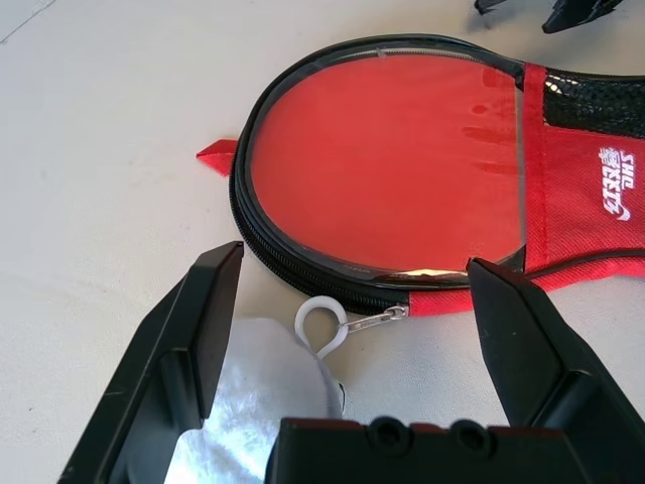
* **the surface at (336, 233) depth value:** 210mm
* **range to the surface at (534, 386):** 85mm
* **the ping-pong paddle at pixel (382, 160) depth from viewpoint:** 227mm
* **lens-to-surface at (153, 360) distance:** 75mm
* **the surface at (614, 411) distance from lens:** 70mm
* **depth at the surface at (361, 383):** 187mm
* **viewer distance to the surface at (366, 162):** 228mm
